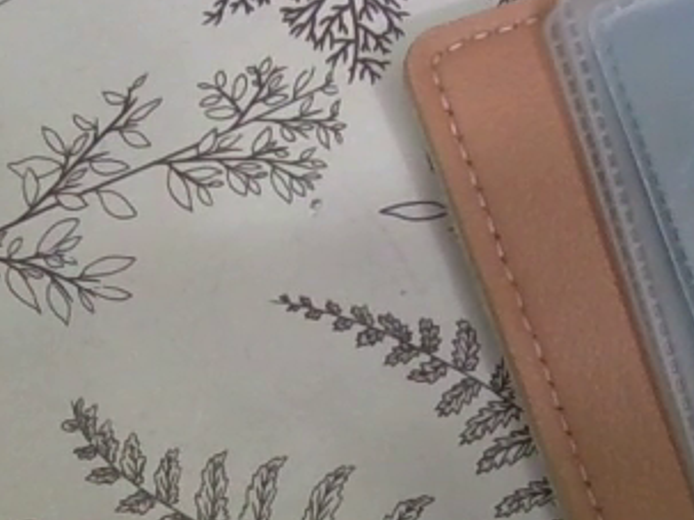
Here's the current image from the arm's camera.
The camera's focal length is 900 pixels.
> How far away from the viewer does the point at x=104, y=223 sit?
(1) 6.1 cm (2) 11.1 cm (3) 1.8 cm (4) 3.3 cm
(2)
> How far apart are the point at x=353, y=278 and the point at x=44, y=335 in real space, point to point?
(1) 3.8 cm (2) 2.6 cm (3) 8.0 cm (4) 5.5 cm
(1)
> The point at x=104, y=223 is how far from the point at x=182, y=188?
1.0 cm
> distance camera the point at x=117, y=285
(1) 10.9 cm (2) 19.6 cm (3) 35.2 cm
(1)
> how far away is the point at x=117, y=285 from the point at x=81, y=273
0.5 cm
> camera to the point at x=353, y=278 distance pls
(1) 6.7 cm (2) 10.7 cm
(2)
> Distance of the point at x=44, y=335 from camera < 20 cm?
(1) No (2) Yes
(2)
